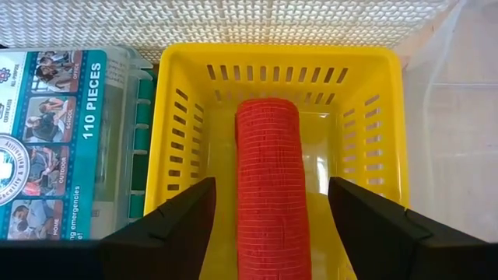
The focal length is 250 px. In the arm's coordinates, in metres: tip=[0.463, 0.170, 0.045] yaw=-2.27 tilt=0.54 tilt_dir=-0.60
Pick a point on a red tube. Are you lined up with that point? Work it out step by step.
Red tube: at (271, 187)
Spot straight below the gripper: (273, 186)
Gap right in the picture ≈ -0.001 m
Gap up in the picture ≈ 0.000 m
Picture right, in the arm's axes = (cos(yaw), sin(yaw)) = (cos(-2.27), sin(-2.27)) = (-0.644, -0.765)
Picture up, in the arm's axes = (-sin(yaw), cos(yaw)) = (0.765, -0.644)
Move = gap right × picture right + gap up × picture up = -0.001 × (-0.644, -0.765) + 0.000 × (0.765, -0.644) = (0.001, 0.001) m
Goal = tip + move = (0.463, 0.170) + (0.001, 0.001) = (0.464, 0.171) m
Distance to move = √(0.001² + 0.001²) = 0.001 m
Lined up (within 0.02 m)? 0.001 < 0.02, so yes
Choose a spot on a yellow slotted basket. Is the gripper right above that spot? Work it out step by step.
Yellow slotted basket: at (180, 109)
Spot straight below the gripper: (273, 186)
Gap right in the picture ≈ -0.048 m
Gap up in the picture ≈ 0.040 m
Picture right, in the arm's axes = (cos(yaw), sin(yaw)) = (cos(-2.27), sin(-2.27)) = (-0.644, -0.765)
Picture up, in the arm's axes = (-sin(yaw), cos(yaw)) = (0.765, -0.644)
Move = gap right × picture right + gap up × picture up = -0.048 × (-0.644, -0.765) + 0.040 × (0.765, -0.644) = (0.062, 0.011) m
Goal = tip + move = (0.463, 0.170) + (0.062, 0.011) = (0.525, 0.181) m
Distance to move = √(0.062² + 0.011²) = 0.063 m
Lined up (within 0.02 m)? 0.063 ≥ 0.02, so no
